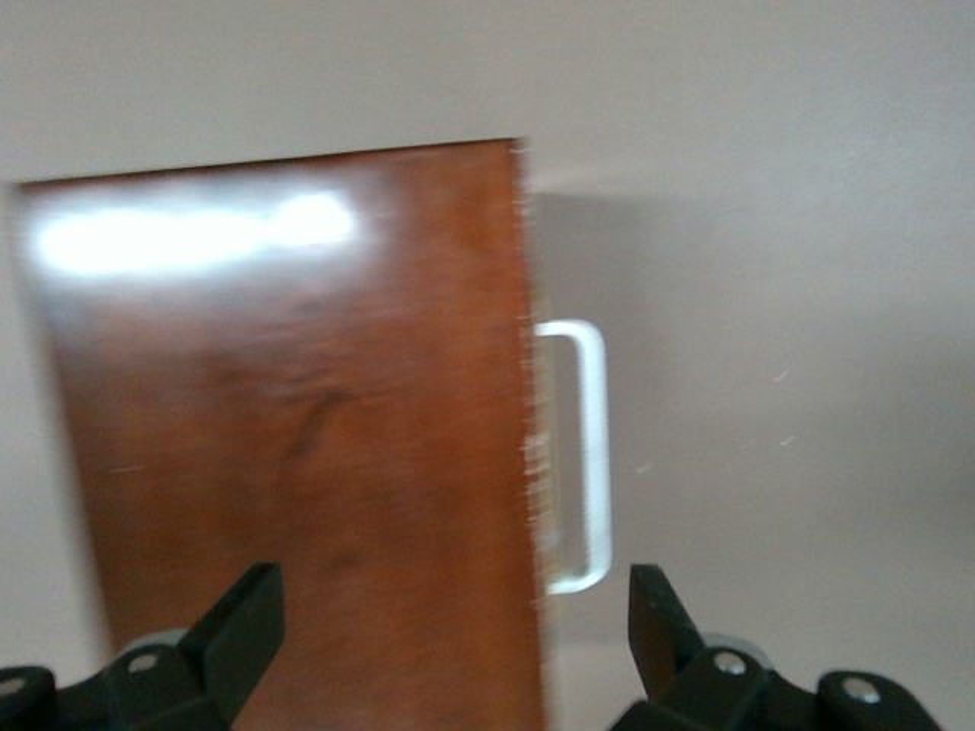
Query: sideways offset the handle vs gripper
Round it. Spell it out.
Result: right nine centimetres
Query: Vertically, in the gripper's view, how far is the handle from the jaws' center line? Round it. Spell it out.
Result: up six centimetres
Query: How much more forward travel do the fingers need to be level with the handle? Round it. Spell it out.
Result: thirty-three centimetres
